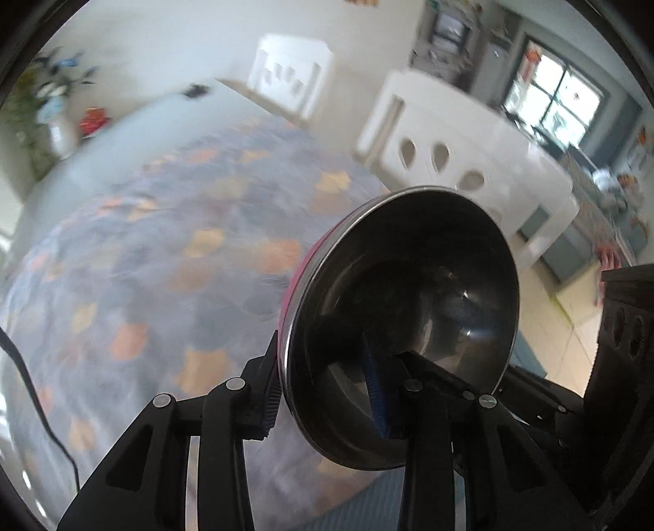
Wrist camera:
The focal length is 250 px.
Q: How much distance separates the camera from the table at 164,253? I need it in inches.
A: Around 10.1 in.
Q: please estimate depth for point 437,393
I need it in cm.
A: I'd estimate 6.8 cm.
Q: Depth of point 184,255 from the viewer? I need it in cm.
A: Its depth is about 25.8 cm.
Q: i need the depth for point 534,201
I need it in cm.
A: That's 25.6 cm.
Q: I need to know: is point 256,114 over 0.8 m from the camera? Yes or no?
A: No.
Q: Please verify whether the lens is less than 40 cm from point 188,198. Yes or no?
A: Yes.
